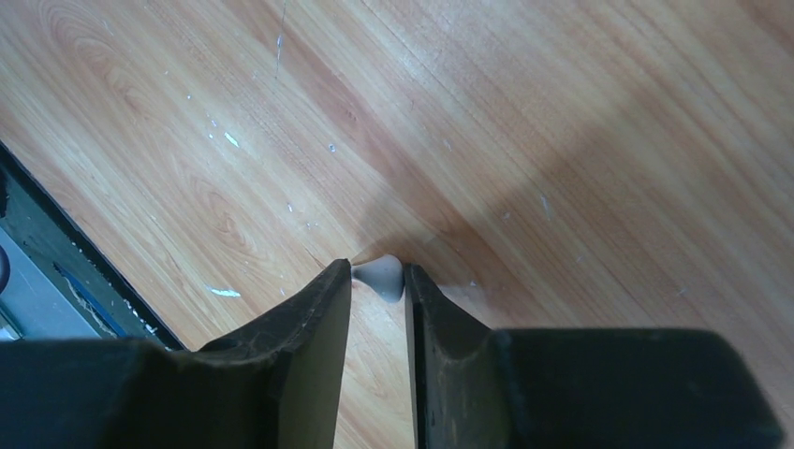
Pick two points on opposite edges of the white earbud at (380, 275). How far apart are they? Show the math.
Actual size ≈ 1.5 cm
Edges: (372, 288), (395, 256)
Size in the image = √((395 - 372)² + (288 - 256)²) = 39 px
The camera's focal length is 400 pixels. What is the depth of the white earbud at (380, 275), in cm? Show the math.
Depth = focal length · actual size / size in the image = 400 · 1.5 / 39 = 15.4 cm
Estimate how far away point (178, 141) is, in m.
0.190
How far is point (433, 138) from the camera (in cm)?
12.2
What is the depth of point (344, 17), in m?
0.118
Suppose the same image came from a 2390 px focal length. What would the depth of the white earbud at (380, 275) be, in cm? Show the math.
Depth = focal length · actual size / size in the image = 2390 · 1.5 / 39 = 91.9 cm
